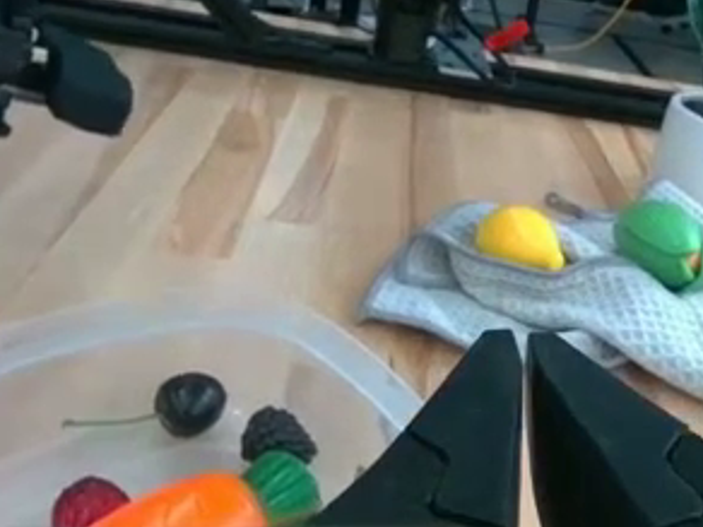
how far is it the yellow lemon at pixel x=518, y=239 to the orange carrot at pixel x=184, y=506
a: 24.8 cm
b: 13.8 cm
a
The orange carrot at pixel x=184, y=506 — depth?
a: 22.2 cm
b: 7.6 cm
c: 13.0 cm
a
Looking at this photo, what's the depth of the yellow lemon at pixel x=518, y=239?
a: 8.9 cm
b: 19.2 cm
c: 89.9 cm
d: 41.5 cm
d
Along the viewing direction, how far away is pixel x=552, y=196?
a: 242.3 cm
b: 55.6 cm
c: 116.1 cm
b
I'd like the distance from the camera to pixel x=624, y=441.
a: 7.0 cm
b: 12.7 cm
a
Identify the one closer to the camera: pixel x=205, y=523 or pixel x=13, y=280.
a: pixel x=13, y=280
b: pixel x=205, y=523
b
